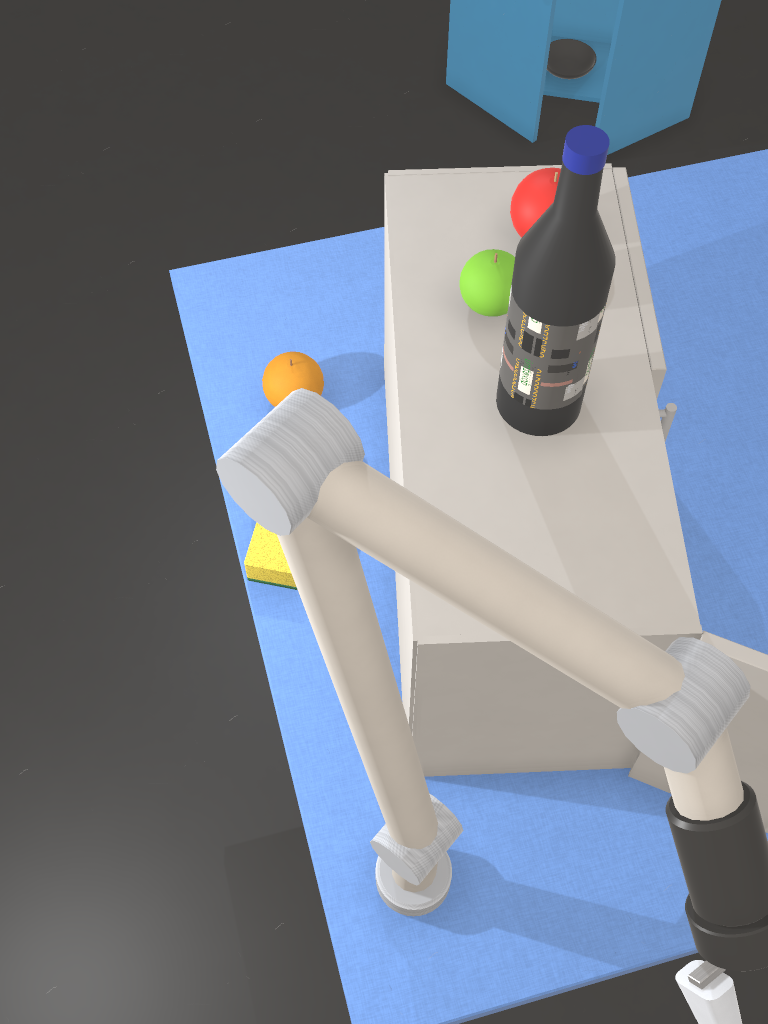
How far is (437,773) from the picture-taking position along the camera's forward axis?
123.7 centimetres

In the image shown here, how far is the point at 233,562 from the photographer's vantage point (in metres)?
2.31

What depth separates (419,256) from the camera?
117.2 cm

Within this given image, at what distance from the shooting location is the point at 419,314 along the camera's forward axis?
1.14 m

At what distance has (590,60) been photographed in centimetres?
299.1

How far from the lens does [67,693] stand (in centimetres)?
217.2

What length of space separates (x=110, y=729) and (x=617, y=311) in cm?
134.8

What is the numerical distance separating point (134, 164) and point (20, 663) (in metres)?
1.27

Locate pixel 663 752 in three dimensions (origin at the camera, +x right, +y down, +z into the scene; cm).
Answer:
(16.9, 14.5, 73.3)

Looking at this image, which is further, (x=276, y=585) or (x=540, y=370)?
(x=276, y=585)

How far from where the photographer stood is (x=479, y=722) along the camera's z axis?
43.99 inches

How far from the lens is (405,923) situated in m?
1.17

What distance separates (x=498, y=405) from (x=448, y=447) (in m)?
0.06

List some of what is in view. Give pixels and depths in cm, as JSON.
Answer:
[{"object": "bottle", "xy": [558, 297], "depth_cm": 90.8}]

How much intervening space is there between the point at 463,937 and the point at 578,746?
0.699 feet

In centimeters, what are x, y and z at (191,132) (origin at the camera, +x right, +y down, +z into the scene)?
(-46.1, -90.8, 290.4)

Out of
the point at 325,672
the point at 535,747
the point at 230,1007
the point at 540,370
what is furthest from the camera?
the point at 230,1007

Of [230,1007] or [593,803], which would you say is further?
[230,1007]
